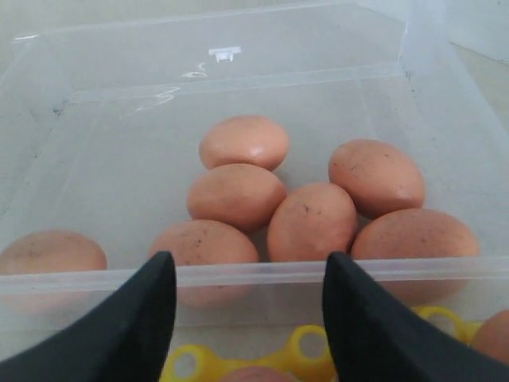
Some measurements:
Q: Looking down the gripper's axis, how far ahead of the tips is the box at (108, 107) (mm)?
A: About 257 mm, forward only.
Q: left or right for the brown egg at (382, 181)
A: My answer: right.
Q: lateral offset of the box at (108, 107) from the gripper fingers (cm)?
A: It comes to 12.8 cm left.
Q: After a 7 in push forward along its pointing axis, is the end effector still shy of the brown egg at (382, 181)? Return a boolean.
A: false
